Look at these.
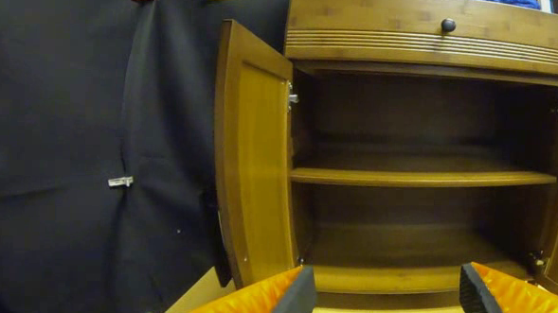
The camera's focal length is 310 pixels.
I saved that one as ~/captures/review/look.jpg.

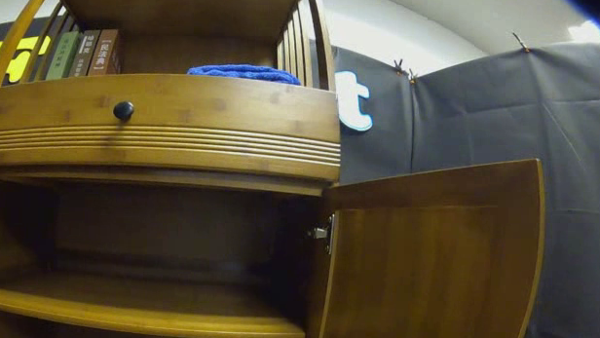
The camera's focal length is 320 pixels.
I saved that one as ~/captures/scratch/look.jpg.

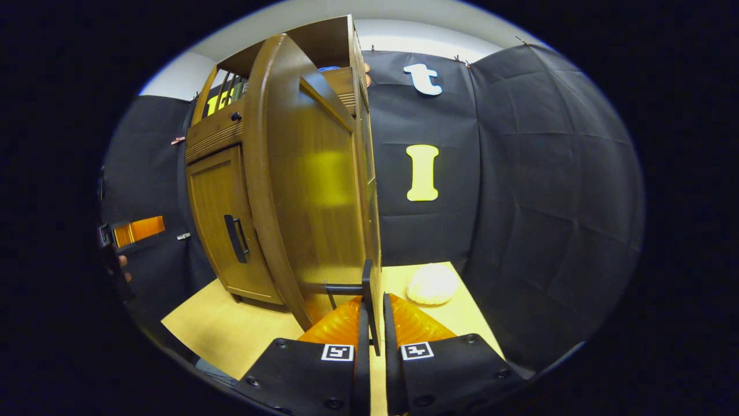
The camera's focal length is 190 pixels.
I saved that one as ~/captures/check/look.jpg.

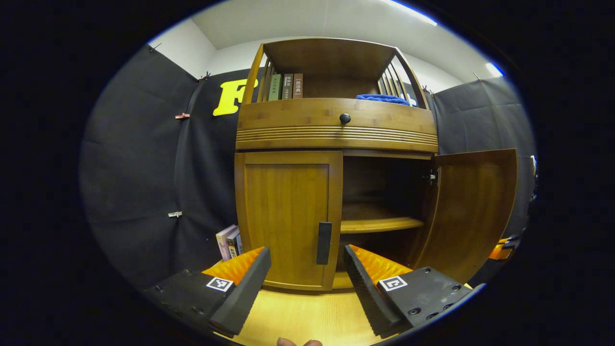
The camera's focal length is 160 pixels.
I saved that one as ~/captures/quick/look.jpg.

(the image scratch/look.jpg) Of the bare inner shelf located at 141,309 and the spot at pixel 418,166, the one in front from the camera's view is the bare inner shelf located at 141,309.
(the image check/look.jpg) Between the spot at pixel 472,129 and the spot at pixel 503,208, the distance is 21.0 inches.
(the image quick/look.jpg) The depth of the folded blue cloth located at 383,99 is 15.6 inches.
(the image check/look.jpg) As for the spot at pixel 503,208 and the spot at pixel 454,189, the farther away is the spot at pixel 454,189.
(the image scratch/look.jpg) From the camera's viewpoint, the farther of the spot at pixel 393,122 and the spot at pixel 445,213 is the spot at pixel 393,122.
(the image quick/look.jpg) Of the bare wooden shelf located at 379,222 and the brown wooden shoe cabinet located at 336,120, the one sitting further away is the bare wooden shelf.
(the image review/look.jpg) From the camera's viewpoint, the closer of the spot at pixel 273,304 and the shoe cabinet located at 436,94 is the spot at pixel 273,304.
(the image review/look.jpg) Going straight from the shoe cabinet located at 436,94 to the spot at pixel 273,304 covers 32.4 inches.
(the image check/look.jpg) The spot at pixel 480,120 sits 32.4 inches from the camera.
